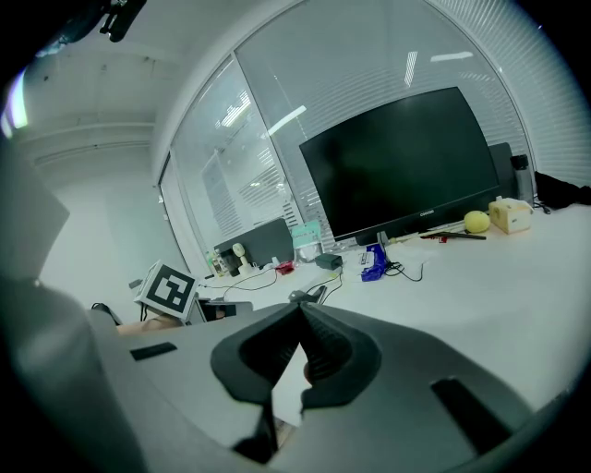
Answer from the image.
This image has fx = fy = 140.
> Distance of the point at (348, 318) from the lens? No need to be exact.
71 mm
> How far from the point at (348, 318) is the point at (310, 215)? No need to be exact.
618 mm
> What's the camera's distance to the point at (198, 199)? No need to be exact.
1150 mm
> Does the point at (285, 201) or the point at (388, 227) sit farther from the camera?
the point at (285, 201)
